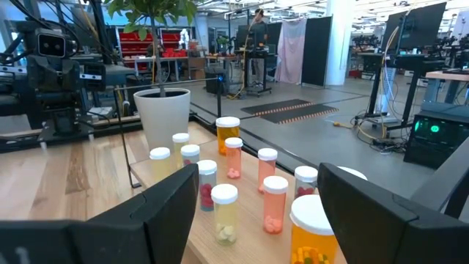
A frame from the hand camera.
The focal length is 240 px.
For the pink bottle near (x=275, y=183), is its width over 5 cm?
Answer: no
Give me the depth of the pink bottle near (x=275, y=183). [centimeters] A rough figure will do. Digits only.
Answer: 25
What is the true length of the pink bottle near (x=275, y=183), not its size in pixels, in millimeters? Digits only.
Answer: 63
